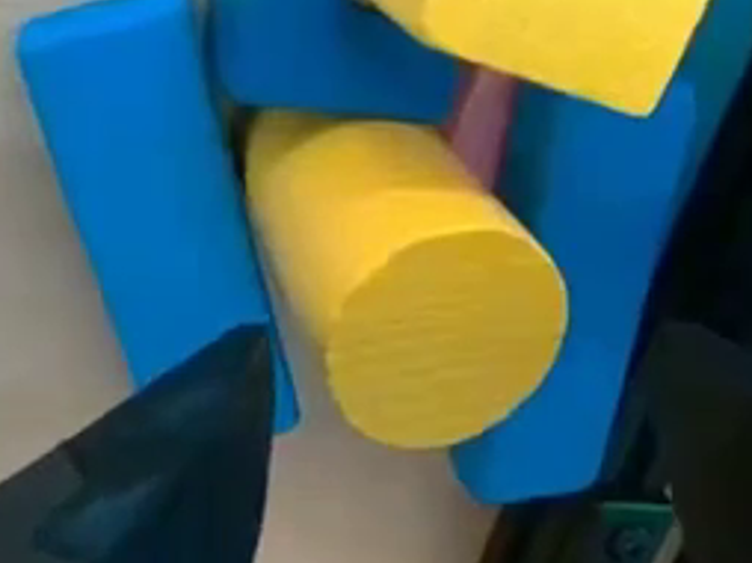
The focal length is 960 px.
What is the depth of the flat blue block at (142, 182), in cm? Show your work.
Physical size: about 2.5 cm
Endpoints: (68, 208), (228, 154)
Size in pixels = sqrt((228 - 68)^2 + (208 - 154)^2) = 169 px
Distance = focal length * physical size / size in pixels = 960 * 2.5 / 169 = 14.2 cm
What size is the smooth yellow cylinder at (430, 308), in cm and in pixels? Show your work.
Physical size: about 4.8 cm
Endpoints: (319, 120), (496, 419)
Size in pixels = sqrt((496 - 319)^2 + (419 - 120)^2) = 347 px
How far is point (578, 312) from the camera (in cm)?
16.8
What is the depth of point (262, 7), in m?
0.126
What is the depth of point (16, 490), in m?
0.065
